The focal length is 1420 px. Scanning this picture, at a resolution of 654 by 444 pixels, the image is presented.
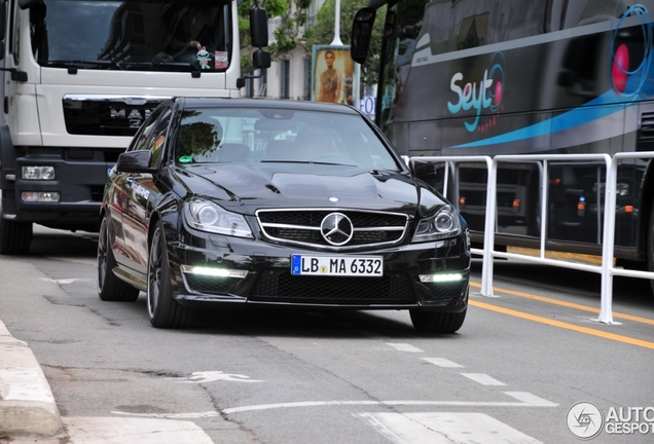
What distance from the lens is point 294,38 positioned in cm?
5338

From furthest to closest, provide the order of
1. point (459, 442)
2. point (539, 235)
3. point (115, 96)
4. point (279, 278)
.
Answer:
point (115, 96)
point (539, 235)
point (279, 278)
point (459, 442)

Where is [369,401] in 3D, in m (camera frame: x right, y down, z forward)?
(0.19, 0.79, 6.28)

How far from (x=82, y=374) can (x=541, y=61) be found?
8.08m

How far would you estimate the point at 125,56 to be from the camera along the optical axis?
51.4 ft

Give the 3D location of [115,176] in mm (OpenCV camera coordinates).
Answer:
(-1623, -351, 10922)

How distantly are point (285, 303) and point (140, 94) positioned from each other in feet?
25.2

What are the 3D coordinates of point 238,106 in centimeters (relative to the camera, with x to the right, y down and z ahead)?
(-63, -82, 1005)

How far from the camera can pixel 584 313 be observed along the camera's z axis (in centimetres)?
1120

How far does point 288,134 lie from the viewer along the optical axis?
981cm

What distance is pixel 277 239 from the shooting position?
839 cm

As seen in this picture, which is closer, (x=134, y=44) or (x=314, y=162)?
(x=314, y=162)

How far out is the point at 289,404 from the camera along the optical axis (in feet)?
20.2

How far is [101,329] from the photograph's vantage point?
8945mm

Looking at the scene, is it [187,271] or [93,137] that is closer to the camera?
[187,271]

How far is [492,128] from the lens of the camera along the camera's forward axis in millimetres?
15008

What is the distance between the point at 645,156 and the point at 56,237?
11.1 meters

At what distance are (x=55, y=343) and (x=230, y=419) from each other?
261 centimetres

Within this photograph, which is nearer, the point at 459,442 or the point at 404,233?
the point at 459,442

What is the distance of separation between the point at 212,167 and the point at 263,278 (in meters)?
1.18

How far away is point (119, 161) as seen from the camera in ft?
32.6

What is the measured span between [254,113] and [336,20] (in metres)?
43.4

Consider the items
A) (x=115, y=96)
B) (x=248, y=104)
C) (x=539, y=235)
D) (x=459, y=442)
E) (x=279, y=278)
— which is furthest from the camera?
(x=115, y=96)
